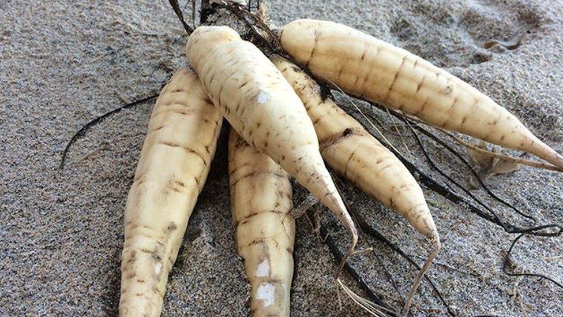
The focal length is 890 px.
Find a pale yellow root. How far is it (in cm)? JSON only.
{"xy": [364, 159], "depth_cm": 38.5}
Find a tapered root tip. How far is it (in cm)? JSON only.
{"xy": [422, 272], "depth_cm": 34.3}
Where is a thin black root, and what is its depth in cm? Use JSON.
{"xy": [97, 122], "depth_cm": 43.3}
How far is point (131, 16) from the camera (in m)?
0.517
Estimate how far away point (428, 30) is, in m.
0.538
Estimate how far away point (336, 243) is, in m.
0.382
